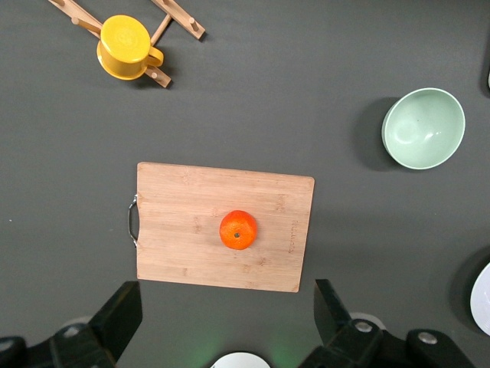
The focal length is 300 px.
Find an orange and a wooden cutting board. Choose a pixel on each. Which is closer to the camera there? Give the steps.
Orange: at (238, 228), depth ≈ 51.7 cm
Wooden cutting board: at (177, 231), depth ≈ 58.0 cm
Compare the depths: 51.7 < 58.0
Answer: orange
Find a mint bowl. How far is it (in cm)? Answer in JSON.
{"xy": [423, 127], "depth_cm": 53.6}
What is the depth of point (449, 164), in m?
0.560
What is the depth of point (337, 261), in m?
0.601
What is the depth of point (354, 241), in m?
0.592
